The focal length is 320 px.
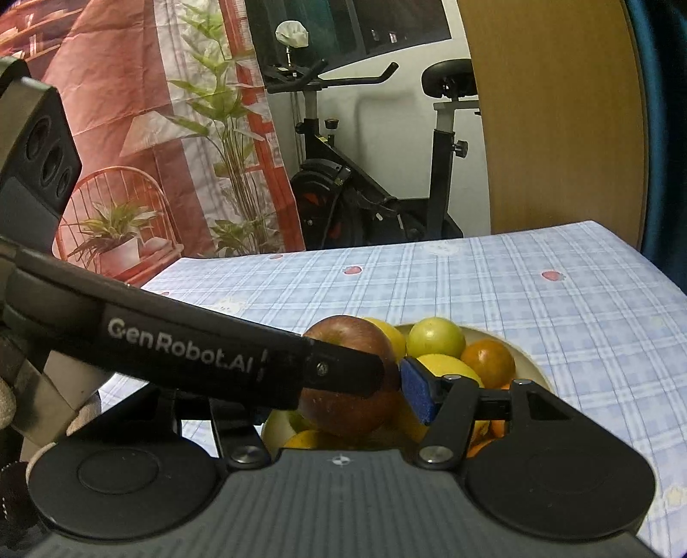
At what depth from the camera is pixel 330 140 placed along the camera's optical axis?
1.18 metres

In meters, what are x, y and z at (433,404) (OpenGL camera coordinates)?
(0.028, -0.037, -0.091)

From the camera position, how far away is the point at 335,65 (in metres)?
1.36

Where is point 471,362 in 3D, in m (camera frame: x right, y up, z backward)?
(0.087, -0.052, -0.200)

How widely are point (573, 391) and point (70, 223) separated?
1145mm

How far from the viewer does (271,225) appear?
4.070 feet

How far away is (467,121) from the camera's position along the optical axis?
40.67 inches

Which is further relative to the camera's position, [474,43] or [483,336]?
[474,43]

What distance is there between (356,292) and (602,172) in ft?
1.52

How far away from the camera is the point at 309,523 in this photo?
39 millimetres

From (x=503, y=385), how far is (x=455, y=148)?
0.86m

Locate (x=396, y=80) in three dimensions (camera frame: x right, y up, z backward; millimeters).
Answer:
(223, 842, -1122)

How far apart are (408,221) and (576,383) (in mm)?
966

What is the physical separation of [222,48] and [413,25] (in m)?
0.78

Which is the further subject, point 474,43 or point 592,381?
point 474,43

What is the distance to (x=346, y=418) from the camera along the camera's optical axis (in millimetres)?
129

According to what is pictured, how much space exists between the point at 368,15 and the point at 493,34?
1.12m

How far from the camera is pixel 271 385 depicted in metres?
0.07

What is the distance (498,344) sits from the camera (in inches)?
7.94

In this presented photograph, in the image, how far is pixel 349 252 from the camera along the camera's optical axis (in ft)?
1.70

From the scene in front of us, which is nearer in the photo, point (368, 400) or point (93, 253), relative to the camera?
point (368, 400)

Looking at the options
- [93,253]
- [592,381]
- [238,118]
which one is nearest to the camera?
[592,381]

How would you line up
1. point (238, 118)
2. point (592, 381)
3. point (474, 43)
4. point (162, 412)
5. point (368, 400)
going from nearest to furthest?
1. point (162, 412)
2. point (368, 400)
3. point (592, 381)
4. point (474, 43)
5. point (238, 118)
